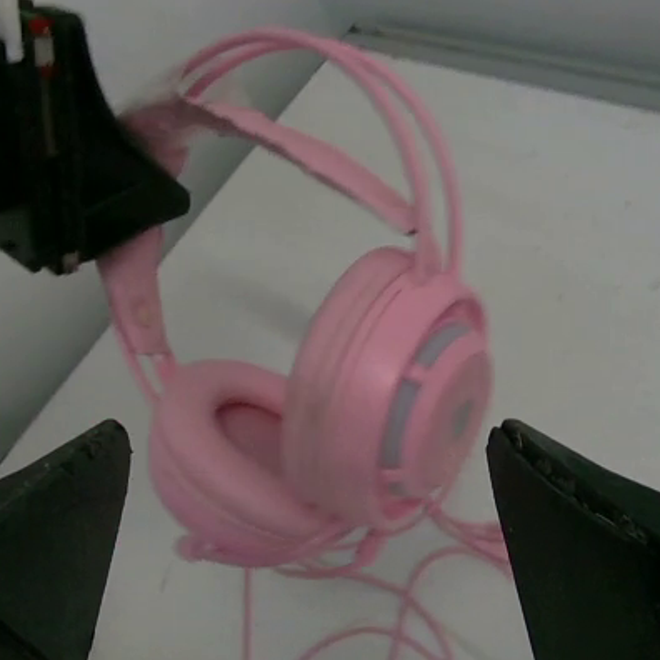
<question>To centre the earcup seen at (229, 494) in the frame, would a left or right pan of the camera help? Return JSON.</question>
<answer>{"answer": "left"}</answer>
<question>Reading this photo right to left, which comes first, the headphones or the earcup? Return JSON.</question>
<answer>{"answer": "the headphones"}</answer>
